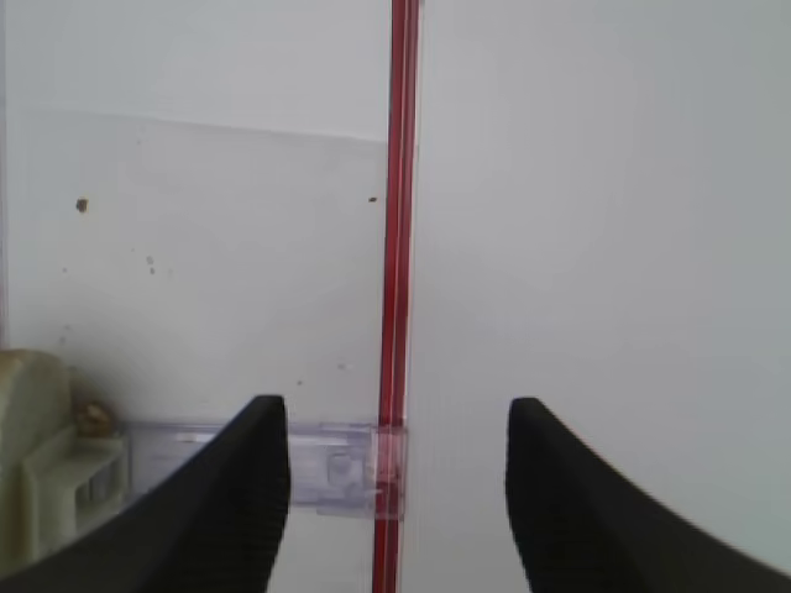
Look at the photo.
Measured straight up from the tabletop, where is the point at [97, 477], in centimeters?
About 2.8 centimetres.

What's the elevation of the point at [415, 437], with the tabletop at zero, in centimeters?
About 0.0 centimetres.

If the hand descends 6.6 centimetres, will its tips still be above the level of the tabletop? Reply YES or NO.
YES.

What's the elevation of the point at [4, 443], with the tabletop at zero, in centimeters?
About 7.8 centimetres.

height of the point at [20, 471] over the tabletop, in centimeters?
About 6.7 centimetres.

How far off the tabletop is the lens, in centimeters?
About 24.6 centimetres.

